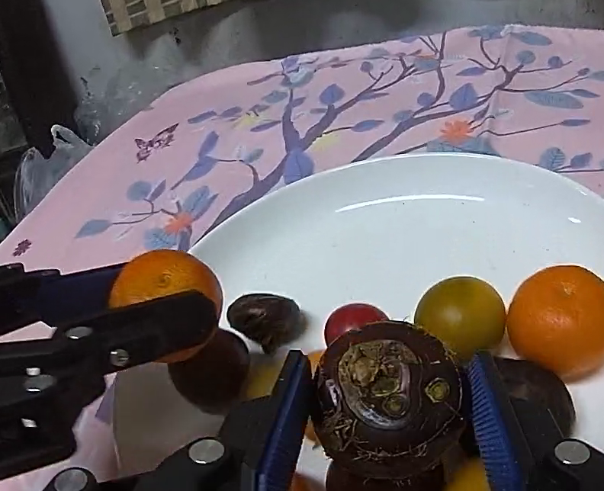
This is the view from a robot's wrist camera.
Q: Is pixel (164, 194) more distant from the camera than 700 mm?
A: No
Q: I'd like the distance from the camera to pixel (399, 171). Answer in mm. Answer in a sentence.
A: The camera is separated from pixel (399, 171) by 282 mm.
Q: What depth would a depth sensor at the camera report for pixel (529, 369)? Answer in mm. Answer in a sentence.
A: By my estimate, pixel (529, 369) is 149 mm from the camera.
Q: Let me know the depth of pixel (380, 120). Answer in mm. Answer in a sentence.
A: The camera depth at pixel (380, 120) is 383 mm.
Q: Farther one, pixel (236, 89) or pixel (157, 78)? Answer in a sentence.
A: Seen from the camera, of pixel (236, 89) and pixel (157, 78) the further one is pixel (157, 78).
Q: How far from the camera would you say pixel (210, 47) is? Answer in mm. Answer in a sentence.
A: The camera is separated from pixel (210, 47) by 1159 mm.
